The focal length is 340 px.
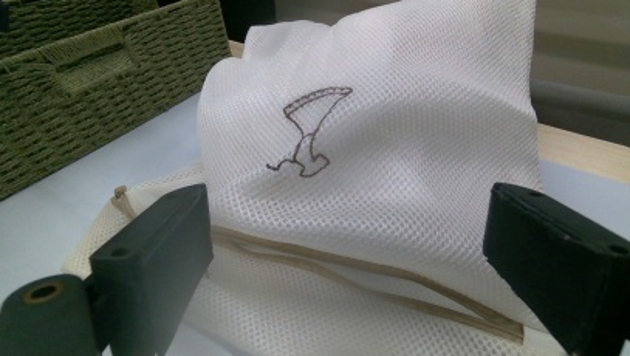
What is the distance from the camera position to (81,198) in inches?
13.78

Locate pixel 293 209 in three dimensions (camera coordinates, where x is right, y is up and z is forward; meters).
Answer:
(-0.013, -0.020, 0.211)

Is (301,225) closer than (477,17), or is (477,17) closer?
(301,225)

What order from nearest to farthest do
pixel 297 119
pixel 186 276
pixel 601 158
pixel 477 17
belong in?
pixel 186 276 < pixel 297 119 < pixel 477 17 < pixel 601 158

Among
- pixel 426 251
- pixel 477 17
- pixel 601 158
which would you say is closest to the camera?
pixel 426 251

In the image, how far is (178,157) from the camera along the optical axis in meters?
0.389

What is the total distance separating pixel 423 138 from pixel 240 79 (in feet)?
0.587

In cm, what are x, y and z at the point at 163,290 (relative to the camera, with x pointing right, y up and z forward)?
(-3.2, -2.3, 7.0)

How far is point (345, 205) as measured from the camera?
20.9 cm

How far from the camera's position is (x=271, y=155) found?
234 millimetres

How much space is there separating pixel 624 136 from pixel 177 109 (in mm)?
1586

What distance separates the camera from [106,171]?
380 mm

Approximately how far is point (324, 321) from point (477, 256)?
0.110 metres

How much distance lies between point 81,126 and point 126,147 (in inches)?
2.00

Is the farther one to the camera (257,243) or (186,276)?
(257,243)

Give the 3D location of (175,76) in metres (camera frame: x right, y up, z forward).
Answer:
(-0.190, 0.138, 0.459)

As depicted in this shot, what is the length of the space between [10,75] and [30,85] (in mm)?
17

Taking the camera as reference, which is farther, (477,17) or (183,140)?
(183,140)

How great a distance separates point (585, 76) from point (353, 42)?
1397mm

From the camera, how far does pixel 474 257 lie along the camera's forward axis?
0.199m

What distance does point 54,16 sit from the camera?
529 millimetres

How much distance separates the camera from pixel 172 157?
0.390 meters

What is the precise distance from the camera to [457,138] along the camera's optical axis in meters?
0.245
